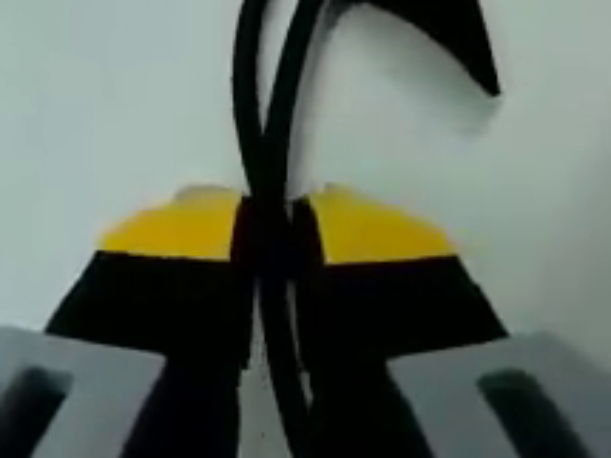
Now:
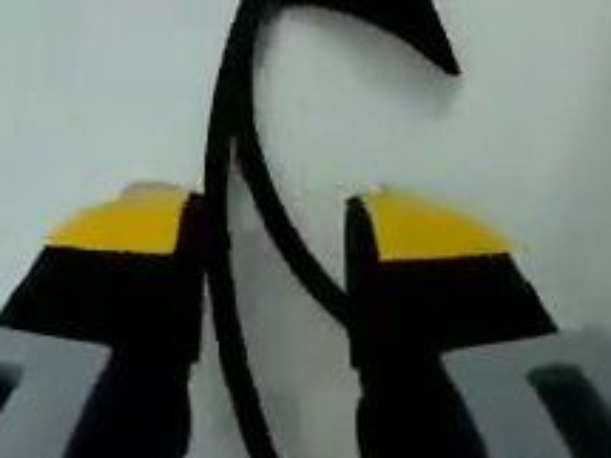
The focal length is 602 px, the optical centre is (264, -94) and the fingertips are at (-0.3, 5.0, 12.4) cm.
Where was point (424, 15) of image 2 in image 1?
[468, 16]
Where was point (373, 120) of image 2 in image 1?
[407, 125]
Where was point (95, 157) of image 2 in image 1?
[127, 145]
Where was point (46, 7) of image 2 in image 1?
out of view
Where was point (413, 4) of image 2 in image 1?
[458, 2]
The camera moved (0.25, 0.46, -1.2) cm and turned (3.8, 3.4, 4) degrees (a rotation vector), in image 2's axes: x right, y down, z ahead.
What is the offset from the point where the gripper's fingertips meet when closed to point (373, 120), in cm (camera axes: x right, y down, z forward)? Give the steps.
In image 1: (407, 125)
Lens distortion: large, but it has little effect on this depth
Without the rotation = (407, 125) rotated by (-3.8, -3.4, -4) degrees = (389, 159)
Disparity in y = 159 − 120 = 39 px
Pixels from centre = 159 − (-94) = 253 px
Depth = (focal length × move down − pixels from centre × move ahead) / disparity = (602 × 0.46 − 253 × (-1.2)) / 39 = (276.92 − (-303.6)) / 39 = 580.52 / 39 = 14.9 cm
Right of the camera ≈ 2.9 cm
Down from the camera ≈ 5.6 cm
Offset = (right, down, depth) − fingertips = (2.9, 5.6, 14.9) − (-0.3, 5.0, 12.4) = (3.2, 0.6, 2.5) cm
Between the fingers? no
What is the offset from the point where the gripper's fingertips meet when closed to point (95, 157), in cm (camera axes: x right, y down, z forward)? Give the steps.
In image 1: (127, 145)
Lens distortion: too large to triangulate
Estimated depth ≈ 14.2 cm
Right of the camera ≈ -4.4 cm
Down from the camera ≈ 6.5 cm
Offset = (right, down, depth) − fingertips = (-4.4, 6.5, 14.2) − (-0.3, 5.0, 12.4) = (-4.1, 1.5, 1.8) cm
Between the fingers? no
